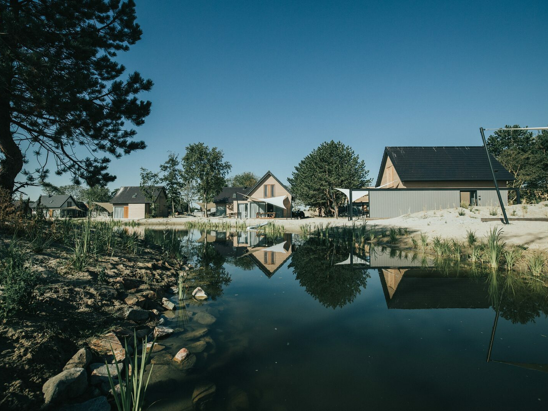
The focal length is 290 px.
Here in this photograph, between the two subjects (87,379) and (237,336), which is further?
(237,336)

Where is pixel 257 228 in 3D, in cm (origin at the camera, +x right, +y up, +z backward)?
(-112, -164, -1995)

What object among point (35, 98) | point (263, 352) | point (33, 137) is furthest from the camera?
point (33, 137)

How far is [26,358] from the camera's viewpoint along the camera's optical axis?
2133 millimetres

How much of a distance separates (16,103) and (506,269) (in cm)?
987

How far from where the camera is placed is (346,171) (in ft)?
95.8

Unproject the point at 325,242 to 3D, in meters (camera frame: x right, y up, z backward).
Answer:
(2.16, -1.51, -11.79)

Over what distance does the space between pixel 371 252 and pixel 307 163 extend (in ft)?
94.0

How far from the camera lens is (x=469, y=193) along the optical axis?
819 inches

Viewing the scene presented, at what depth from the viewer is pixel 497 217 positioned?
11777 mm

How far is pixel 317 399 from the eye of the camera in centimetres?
216

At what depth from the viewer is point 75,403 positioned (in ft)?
6.68

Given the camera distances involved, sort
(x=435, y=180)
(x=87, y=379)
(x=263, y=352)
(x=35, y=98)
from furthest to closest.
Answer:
(x=435, y=180) → (x=35, y=98) → (x=263, y=352) → (x=87, y=379)

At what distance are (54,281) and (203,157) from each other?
3295 cm

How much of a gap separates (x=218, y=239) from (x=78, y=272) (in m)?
10.5

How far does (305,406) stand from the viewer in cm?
208

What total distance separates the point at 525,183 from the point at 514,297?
41944mm

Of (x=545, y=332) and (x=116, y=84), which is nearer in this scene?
(x=545, y=332)

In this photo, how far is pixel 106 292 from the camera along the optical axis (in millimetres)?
3796

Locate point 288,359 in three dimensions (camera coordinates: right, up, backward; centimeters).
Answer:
(14, -146, -271)

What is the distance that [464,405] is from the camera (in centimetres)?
203

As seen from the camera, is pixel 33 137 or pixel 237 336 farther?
pixel 33 137

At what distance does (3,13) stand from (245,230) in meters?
16.1
